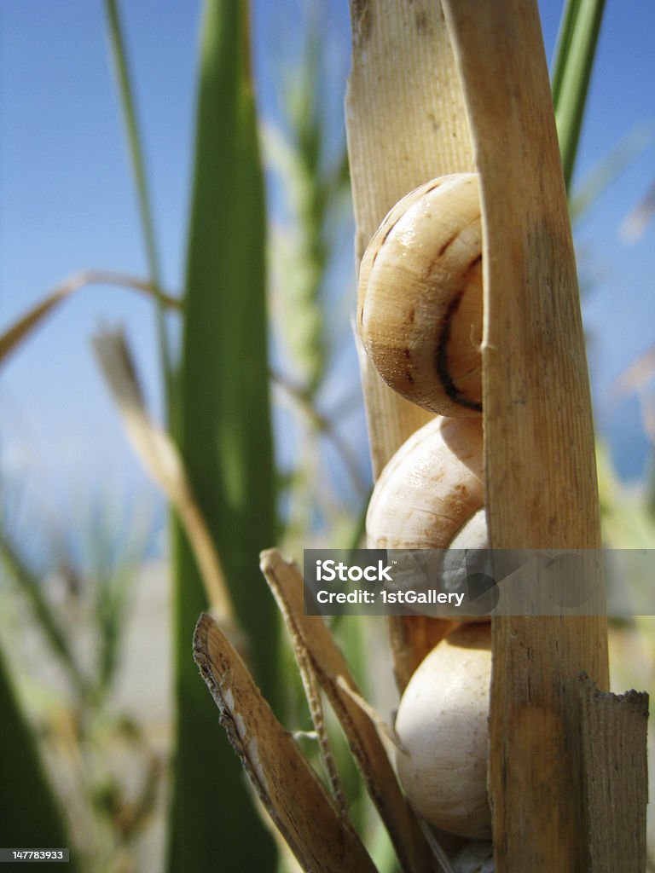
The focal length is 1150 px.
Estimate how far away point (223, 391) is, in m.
0.126
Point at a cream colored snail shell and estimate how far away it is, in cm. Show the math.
Position in the image: (427, 297)
Endpoints: (426, 407), (429, 182)
Apparent size = sqrt((429 - 426)^2 + (407 - 182)^2) = 225 px
True size: about 1.4 cm
Distance = focal length * true size / apparent size = 1150 * 1.4 / 225 = 7.2 cm
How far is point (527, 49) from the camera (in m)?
0.069
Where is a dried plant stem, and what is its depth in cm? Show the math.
Position in the image: (161, 465)
Endpoints: (101, 333), (232, 629)
Apparent size = sqrt((232 - 101)^2 + (629 - 333)^2) = 324 px
True size: about 3.8 cm
Distance = focal length * true size / apparent size = 1150 * 3.8 / 324 = 13.5 cm
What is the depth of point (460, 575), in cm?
7.5
